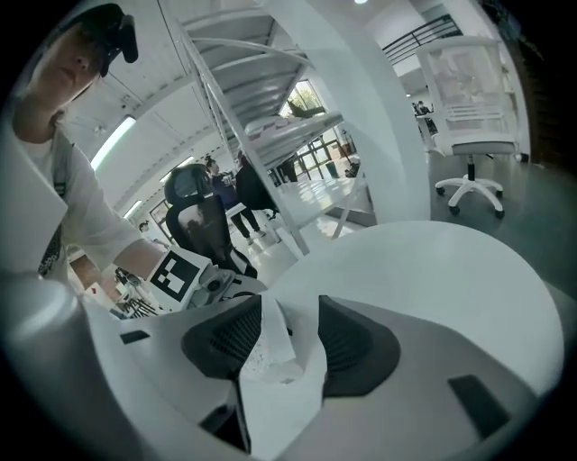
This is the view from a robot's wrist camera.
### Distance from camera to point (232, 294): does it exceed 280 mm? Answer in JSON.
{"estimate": false}

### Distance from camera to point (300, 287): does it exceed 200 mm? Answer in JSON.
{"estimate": true}

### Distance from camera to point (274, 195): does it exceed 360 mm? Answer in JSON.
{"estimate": true}

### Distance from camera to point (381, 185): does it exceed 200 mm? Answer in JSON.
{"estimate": true}

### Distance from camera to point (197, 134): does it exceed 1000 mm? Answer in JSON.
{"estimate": true}

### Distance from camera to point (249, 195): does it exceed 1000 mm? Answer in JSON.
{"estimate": false}

